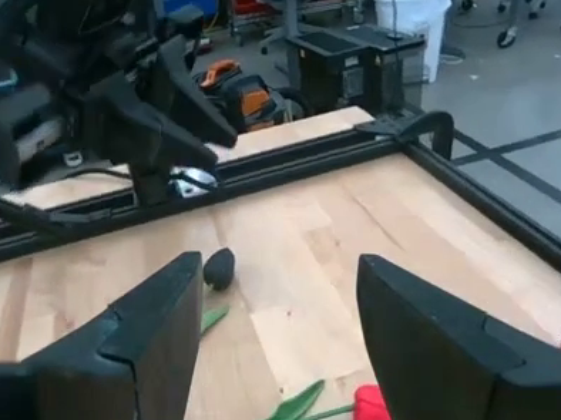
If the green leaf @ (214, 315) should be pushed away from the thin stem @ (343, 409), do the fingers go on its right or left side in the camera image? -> Right.
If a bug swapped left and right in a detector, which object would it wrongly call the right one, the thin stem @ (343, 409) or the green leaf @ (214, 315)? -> The green leaf.
